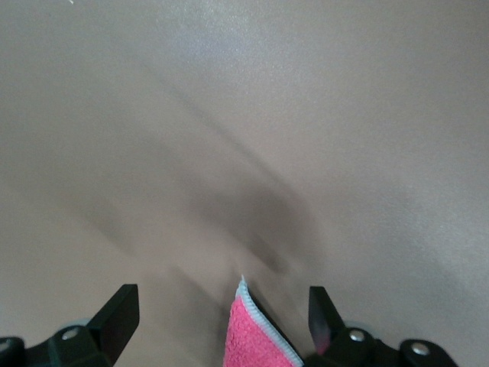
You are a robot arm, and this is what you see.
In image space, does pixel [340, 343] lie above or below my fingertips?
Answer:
below
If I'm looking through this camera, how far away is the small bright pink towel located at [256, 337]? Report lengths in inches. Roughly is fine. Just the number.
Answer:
7
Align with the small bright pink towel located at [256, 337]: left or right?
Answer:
right
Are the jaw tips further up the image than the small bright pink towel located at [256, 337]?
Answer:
yes
